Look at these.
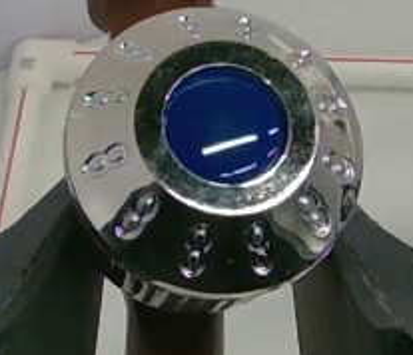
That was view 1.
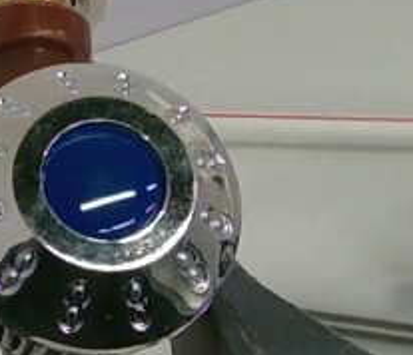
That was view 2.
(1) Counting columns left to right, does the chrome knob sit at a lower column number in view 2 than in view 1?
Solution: yes
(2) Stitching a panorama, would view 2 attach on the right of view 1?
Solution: yes
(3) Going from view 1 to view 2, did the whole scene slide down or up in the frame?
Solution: down
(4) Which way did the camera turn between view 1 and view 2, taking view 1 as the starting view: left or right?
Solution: right
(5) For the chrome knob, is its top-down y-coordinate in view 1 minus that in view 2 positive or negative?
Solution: negative
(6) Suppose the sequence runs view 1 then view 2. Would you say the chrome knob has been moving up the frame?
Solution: no
